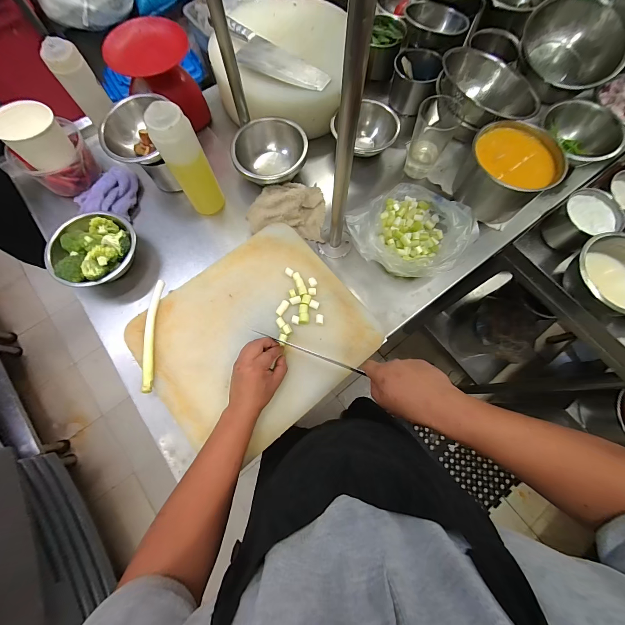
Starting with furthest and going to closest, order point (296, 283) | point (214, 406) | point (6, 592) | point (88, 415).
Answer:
1. point (88, 415)
2. point (6, 592)
3. point (296, 283)
4. point (214, 406)

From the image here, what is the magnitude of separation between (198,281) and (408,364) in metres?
0.421

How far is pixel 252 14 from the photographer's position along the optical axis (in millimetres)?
713

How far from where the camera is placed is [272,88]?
608 mm

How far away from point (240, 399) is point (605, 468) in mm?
434

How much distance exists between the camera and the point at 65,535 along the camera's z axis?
2.938ft

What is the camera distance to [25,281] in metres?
1.503

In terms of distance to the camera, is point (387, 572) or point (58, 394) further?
point (58, 394)

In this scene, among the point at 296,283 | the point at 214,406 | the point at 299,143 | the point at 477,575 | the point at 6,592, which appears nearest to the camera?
the point at 477,575

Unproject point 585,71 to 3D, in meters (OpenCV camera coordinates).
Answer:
(0.658, -0.579, 0.687)

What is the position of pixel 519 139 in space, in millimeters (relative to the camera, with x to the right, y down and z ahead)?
(410, -344, 566)

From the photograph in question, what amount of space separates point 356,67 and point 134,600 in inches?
21.75

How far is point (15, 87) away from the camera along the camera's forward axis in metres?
1.169

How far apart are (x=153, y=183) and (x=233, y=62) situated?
0.313 metres

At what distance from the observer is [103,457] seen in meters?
1.284

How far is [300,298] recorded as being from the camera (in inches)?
21.78

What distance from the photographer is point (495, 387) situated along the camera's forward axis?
1348mm

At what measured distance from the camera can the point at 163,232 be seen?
0.630 metres

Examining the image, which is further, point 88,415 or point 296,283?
point 88,415

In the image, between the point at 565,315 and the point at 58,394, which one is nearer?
the point at 565,315

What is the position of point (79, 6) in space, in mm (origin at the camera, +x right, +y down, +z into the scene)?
(-925, -1214, 1133)

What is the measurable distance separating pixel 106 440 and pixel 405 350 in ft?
4.789

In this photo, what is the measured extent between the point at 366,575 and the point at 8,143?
874 millimetres
